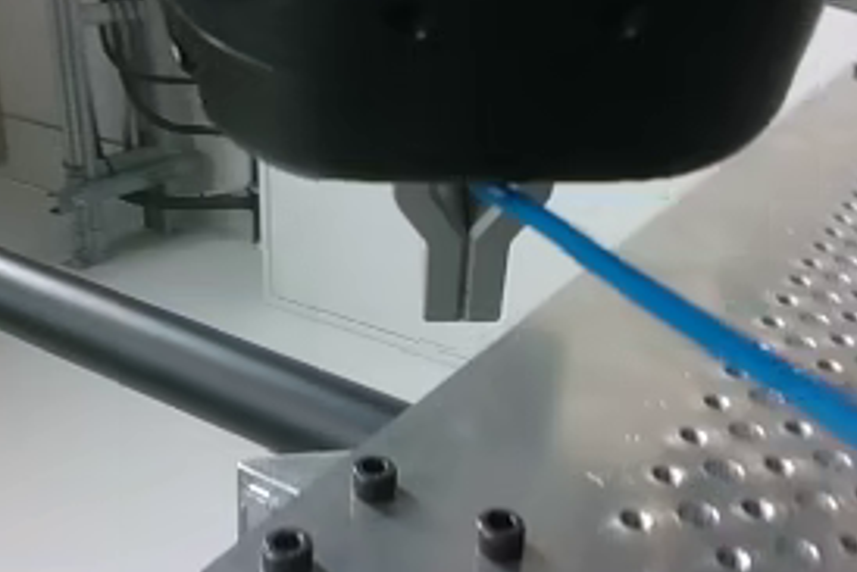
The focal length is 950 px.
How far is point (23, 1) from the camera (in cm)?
231.3
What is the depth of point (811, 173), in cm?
44.7
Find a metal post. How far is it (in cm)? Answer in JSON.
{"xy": [251, 389], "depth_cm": 30.3}
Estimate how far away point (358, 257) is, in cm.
167.5
